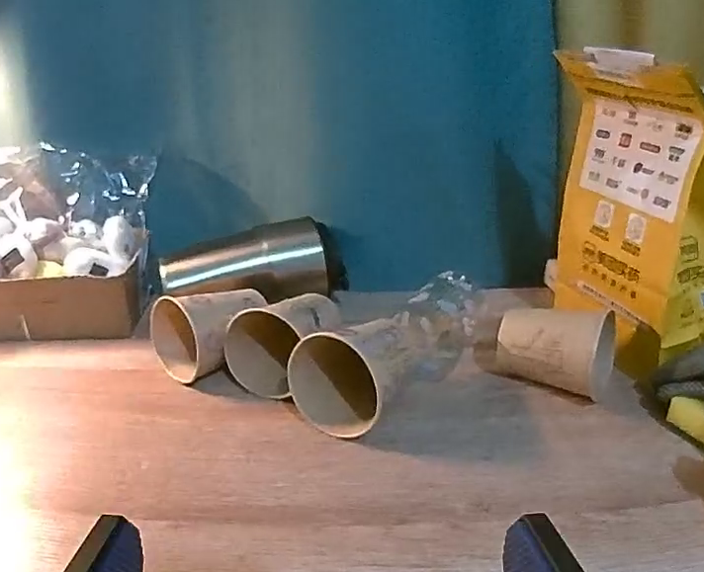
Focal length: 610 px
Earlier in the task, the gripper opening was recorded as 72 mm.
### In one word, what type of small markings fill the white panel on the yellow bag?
Logos

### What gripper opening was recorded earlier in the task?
72 mm

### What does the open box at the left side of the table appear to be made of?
It appears to be made of cardboard.

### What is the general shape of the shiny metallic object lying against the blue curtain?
Roughly cylindrical

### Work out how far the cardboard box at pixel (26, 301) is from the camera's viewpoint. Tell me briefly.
The depth is 52.6cm.

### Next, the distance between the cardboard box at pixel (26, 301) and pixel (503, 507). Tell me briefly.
They're about 45.9cm apart.

